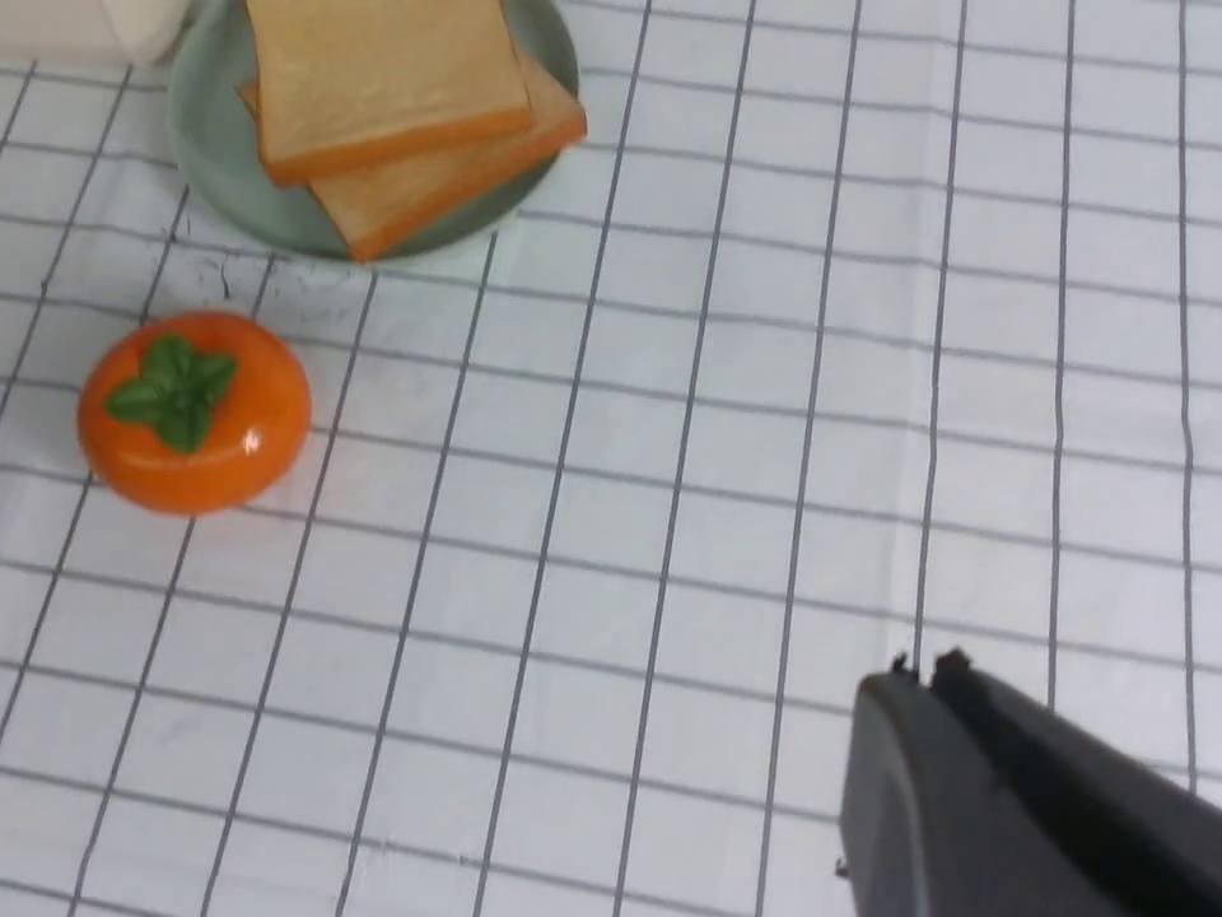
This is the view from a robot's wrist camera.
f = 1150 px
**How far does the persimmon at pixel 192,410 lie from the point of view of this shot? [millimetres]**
428 mm

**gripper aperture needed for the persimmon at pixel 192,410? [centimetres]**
8.7 cm

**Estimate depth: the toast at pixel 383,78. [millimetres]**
488 mm

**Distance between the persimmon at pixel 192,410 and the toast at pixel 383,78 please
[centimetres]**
16.9 cm

